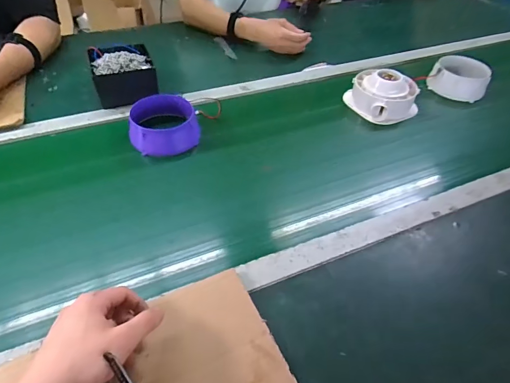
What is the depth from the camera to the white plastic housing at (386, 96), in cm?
74.1
